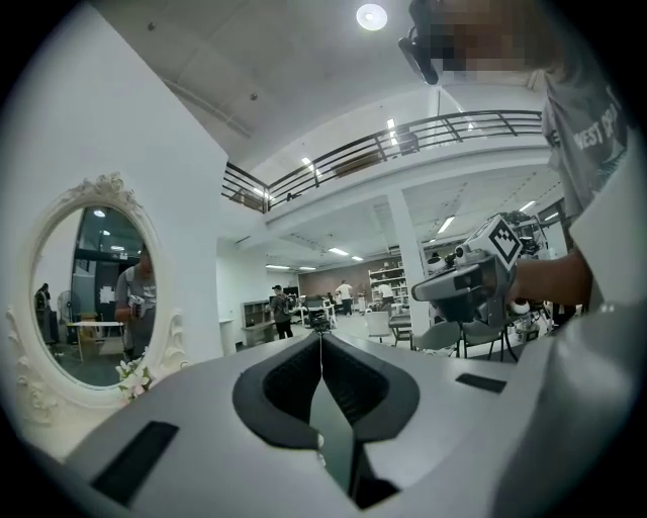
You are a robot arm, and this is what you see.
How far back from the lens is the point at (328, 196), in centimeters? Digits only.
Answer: 235.1
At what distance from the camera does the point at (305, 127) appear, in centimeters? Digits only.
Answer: 304.4
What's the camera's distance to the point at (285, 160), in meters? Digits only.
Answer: 4.167
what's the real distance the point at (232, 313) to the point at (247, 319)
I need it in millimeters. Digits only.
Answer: 415
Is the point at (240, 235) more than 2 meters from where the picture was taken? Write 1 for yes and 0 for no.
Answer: 1
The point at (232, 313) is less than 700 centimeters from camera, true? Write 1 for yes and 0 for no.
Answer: 1
